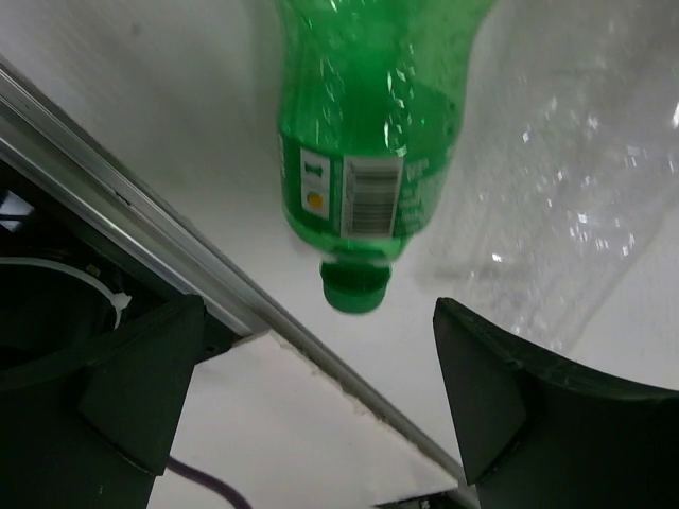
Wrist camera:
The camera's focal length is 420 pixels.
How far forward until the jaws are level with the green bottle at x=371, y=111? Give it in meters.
0.02 meters

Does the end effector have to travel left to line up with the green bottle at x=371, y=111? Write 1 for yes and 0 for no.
0

